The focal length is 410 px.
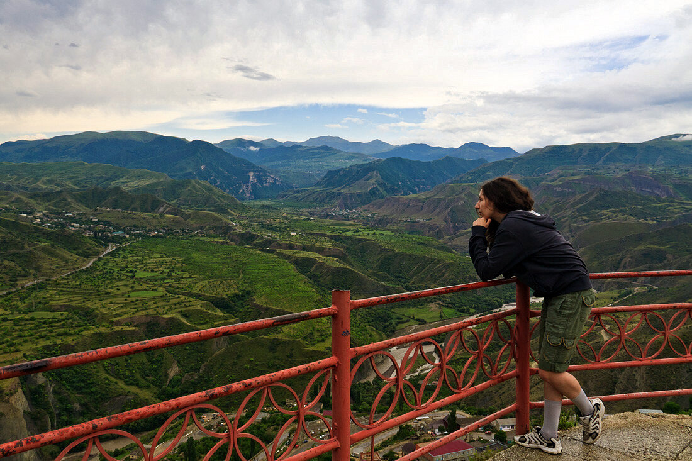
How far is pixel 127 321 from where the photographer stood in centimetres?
6525

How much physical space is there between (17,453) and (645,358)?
5820mm

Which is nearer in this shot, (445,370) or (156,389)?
(445,370)

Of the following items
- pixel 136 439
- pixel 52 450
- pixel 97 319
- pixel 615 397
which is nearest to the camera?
pixel 136 439

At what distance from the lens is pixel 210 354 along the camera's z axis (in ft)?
200

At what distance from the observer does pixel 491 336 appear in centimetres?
401

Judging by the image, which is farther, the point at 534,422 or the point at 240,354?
the point at 240,354

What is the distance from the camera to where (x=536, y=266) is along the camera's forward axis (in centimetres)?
353

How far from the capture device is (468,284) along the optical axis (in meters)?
3.88

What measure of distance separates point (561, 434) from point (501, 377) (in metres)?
1.06

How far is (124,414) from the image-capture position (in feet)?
7.30

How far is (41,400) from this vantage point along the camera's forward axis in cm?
4784

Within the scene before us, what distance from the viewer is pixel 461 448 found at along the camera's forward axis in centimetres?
2269

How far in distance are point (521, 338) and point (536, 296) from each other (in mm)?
883

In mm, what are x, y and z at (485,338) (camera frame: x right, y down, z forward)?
(1377, 1069, 4035)

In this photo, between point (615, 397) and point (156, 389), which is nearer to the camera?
point (615, 397)

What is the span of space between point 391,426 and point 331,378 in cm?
68

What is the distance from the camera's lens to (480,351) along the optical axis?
3805mm

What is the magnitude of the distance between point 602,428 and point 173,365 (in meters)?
61.0

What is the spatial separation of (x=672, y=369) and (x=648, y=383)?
11.4 ft

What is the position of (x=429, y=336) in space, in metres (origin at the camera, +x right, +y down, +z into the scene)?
(0.73, 0.92, 3.56)

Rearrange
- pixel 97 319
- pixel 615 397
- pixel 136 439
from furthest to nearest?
1. pixel 97 319
2. pixel 615 397
3. pixel 136 439

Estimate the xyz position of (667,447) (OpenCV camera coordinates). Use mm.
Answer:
(3294, 2222, 4180)
